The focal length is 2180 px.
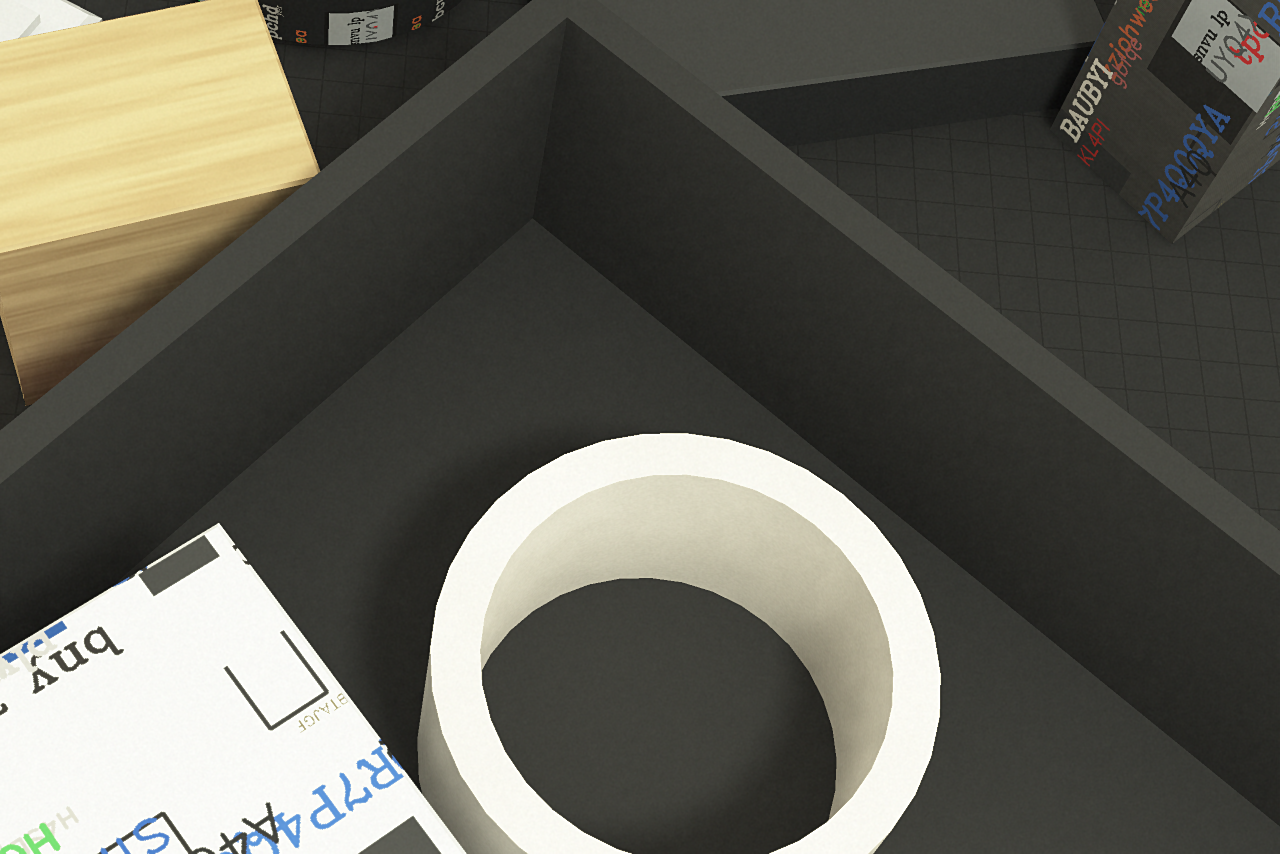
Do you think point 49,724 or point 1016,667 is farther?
point 1016,667

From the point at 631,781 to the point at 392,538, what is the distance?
0.233 ft

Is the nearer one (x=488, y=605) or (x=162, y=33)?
(x=488, y=605)

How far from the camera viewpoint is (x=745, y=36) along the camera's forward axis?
0.498 metres

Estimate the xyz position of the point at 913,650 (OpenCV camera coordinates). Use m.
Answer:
(0.051, 0.041, 0.403)

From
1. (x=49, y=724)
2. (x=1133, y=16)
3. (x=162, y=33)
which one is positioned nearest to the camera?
(x=49, y=724)

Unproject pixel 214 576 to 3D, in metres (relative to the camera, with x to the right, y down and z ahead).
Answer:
(-0.070, 0.025, 0.358)

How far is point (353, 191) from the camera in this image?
40.4 centimetres

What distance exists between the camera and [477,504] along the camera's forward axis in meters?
0.458

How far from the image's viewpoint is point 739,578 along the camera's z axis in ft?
1.462

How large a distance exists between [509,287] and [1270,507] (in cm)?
17.7

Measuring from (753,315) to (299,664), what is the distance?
144mm

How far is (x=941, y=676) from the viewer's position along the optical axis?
45.4 centimetres

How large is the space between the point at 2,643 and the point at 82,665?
72mm

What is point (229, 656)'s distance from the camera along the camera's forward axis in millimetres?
352

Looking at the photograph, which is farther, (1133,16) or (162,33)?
(1133,16)

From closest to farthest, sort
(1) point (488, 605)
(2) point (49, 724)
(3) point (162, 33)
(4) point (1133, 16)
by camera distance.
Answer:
(2) point (49, 724) → (1) point (488, 605) → (3) point (162, 33) → (4) point (1133, 16)

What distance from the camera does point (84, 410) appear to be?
1.232 ft

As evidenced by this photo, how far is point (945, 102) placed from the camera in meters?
0.517

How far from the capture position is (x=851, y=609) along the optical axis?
41.8 cm

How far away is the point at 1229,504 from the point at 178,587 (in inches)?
7.43

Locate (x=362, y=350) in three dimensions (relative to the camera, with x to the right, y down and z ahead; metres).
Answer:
(-0.059, -0.016, 0.463)
